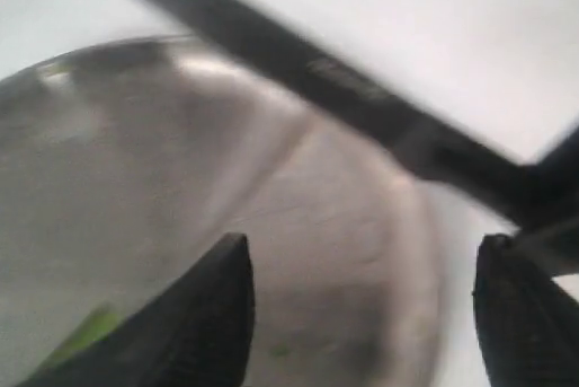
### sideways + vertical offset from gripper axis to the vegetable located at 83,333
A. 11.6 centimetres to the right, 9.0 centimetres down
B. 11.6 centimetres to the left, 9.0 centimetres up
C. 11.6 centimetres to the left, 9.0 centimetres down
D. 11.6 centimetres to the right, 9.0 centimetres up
C

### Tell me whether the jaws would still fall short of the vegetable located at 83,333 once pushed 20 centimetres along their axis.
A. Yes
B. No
B

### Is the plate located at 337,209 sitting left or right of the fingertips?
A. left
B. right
A

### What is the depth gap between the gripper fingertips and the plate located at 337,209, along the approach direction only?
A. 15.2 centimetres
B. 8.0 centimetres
A

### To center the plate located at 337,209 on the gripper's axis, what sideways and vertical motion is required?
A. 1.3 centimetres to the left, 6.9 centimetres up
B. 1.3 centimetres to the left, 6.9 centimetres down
B

